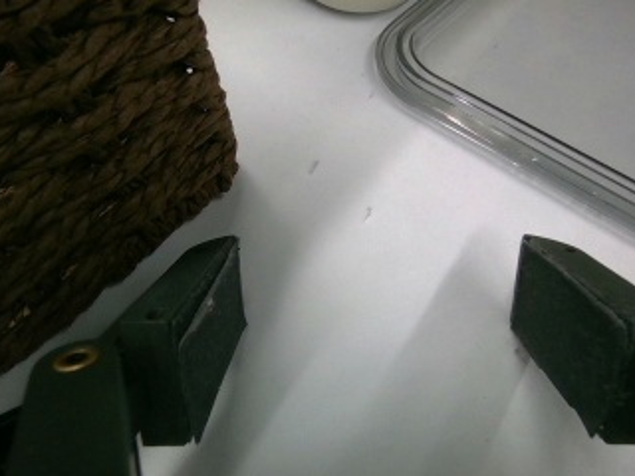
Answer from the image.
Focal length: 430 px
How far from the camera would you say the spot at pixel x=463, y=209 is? Close to 0.118m.
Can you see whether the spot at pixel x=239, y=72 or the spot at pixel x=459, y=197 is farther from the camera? The spot at pixel x=239, y=72 lies farther out.
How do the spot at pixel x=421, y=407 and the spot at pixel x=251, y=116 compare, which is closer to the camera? That would be the spot at pixel x=421, y=407.
